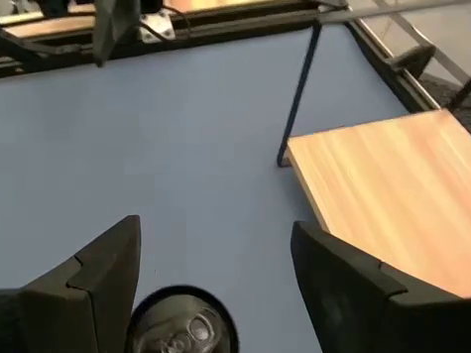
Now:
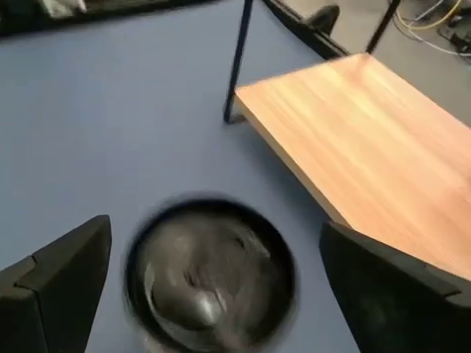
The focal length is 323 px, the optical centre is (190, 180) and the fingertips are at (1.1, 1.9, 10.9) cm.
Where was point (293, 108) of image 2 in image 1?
[341, 166]
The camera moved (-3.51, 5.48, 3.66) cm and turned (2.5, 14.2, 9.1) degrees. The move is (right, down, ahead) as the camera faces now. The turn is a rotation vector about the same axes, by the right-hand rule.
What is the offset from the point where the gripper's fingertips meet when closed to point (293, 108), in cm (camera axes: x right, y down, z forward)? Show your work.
Match in image 1: (341, 166)
Lens distortion: small
Corrected for the turn = (341, 166) rotated by (-2.5, -14.2, -9.1) degrees = (249, 165)
Parallax in y = 165 - 108 = 57 px
Pixels from centre = 165 - 180 = -15 px
Depth = (focal length * move down - pixels from centre * move ahead) / parallax = (323 * 5.48 - (-15) * 3.66) / 57 = (1770.04 - (-54.9)) / 57 = 1824.94 / 57 = 32.0 cm
Right of the camera = (x - centre x) * depth / focal length = (293 - 190) * 32.0 / 323 = 10.2 cm
Down from the camera = (y - centre y) * depth / focal length = (108 - 180) * 32.0 / 323 = -7.1 cm
Offset = (right, down, depth) - fingertips = (10.2, -7.1, 32.0) - (1.1, 1.9, 10.9) = (9.1, -9.0, 21.1) cm
Between the fingers? no
